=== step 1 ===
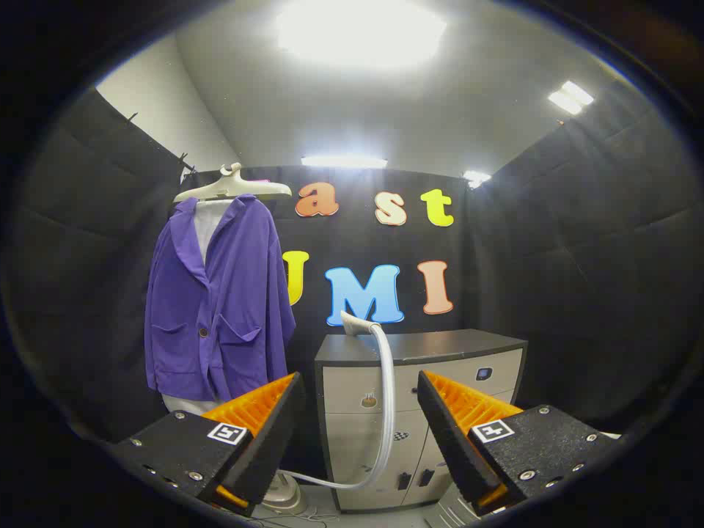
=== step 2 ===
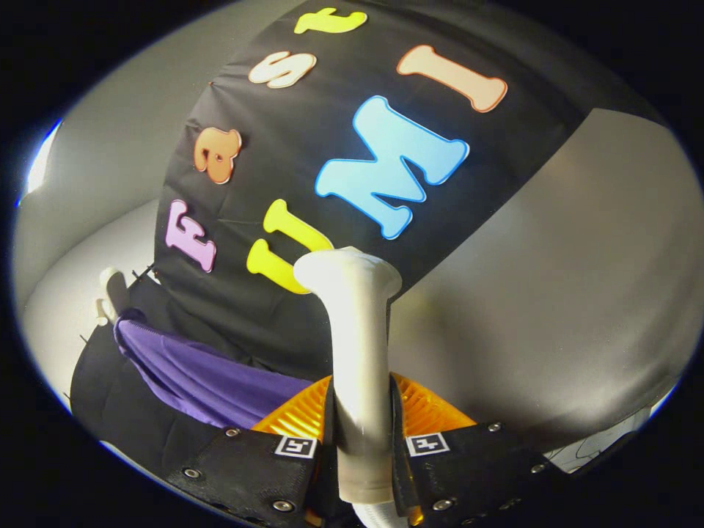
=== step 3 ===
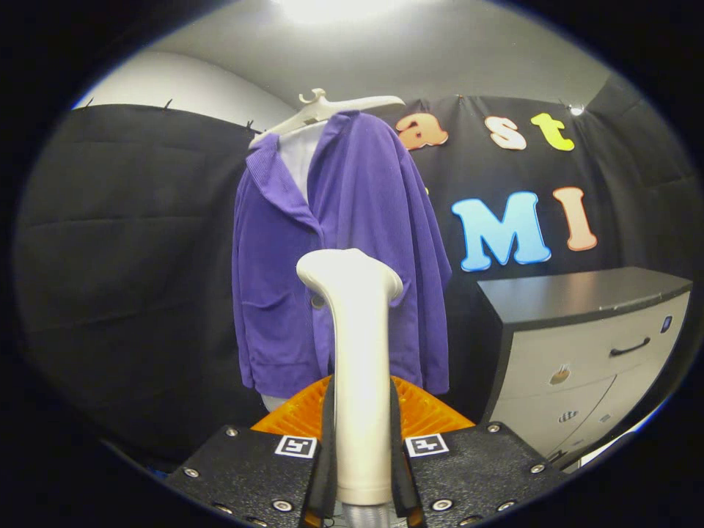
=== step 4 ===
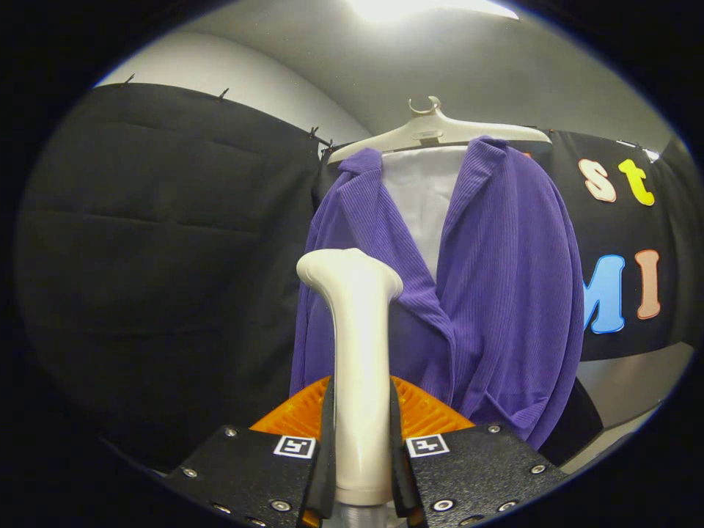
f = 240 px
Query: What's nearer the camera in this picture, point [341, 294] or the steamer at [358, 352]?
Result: steamer at [358, 352]
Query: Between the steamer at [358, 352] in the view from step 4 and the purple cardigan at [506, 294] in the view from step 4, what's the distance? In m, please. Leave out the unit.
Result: 0.166
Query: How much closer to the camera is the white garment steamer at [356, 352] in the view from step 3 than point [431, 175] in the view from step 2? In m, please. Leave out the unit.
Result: 0.417
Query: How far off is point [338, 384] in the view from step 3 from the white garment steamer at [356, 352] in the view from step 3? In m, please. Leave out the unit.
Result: 0.023
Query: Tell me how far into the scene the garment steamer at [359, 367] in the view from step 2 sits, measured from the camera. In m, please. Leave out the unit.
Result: 0.116
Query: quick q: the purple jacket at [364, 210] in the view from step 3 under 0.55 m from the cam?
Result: Yes
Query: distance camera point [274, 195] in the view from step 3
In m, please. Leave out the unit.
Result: 0.389
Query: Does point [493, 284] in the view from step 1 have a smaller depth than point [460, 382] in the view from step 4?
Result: No
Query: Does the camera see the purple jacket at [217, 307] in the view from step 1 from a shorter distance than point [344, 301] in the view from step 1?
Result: Yes
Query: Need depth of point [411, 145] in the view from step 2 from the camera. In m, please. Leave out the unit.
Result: 0.515
